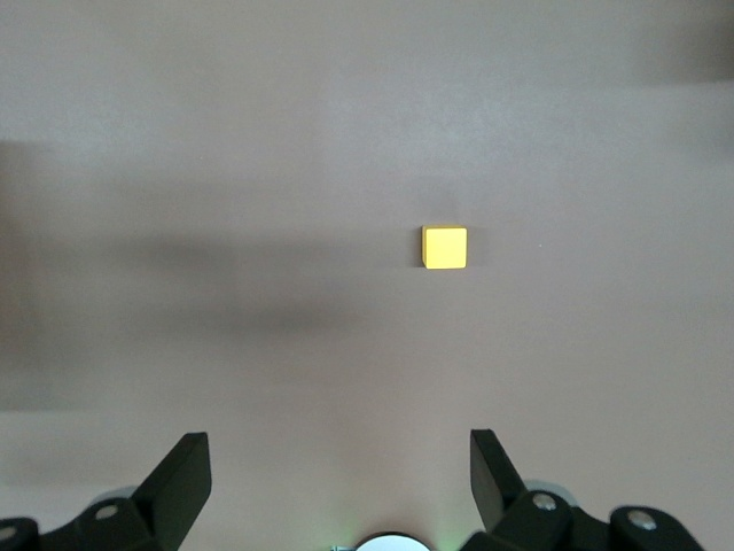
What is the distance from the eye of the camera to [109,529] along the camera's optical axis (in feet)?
0.319

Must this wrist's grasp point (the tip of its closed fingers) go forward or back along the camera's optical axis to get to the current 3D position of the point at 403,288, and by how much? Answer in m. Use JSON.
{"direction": "forward", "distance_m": 0.441}

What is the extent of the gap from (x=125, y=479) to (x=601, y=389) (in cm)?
73.3

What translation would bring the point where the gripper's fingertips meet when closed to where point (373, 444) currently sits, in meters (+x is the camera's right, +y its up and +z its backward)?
(0.016, -0.190, -0.497)

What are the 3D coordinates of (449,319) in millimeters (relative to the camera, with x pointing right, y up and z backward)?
(109, -58, -612)

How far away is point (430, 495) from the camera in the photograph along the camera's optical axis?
2.225 ft

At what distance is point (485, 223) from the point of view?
58.0 centimetres

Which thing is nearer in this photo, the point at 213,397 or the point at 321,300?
the point at 321,300

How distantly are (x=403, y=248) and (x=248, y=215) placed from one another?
0.688 feet

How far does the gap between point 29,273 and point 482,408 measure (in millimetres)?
670

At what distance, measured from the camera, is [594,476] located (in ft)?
2.170

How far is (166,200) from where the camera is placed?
1.923 feet

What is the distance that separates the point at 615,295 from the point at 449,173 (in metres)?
0.280

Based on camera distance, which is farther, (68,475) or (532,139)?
(68,475)

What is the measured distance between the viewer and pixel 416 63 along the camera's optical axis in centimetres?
53.8

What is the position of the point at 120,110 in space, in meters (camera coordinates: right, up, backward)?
(-0.318, 0.212, -0.561)

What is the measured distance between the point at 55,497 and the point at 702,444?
99.5 centimetres

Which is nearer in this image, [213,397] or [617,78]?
[617,78]

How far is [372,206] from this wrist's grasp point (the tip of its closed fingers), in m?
0.443

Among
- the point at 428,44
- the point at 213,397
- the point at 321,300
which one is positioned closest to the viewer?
the point at 428,44

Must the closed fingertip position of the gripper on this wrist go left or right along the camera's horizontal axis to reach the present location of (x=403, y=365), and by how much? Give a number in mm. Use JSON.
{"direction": "right", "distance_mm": 58}

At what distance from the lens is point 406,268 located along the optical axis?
59.8 centimetres

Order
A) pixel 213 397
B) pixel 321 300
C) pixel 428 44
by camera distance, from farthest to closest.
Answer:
1. pixel 213 397
2. pixel 321 300
3. pixel 428 44

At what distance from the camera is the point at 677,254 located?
58.0 centimetres

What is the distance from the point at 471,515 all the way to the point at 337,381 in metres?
0.304

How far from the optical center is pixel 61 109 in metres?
0.563

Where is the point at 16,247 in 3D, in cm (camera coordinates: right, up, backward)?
(-48.9, 4.1, -60.8)
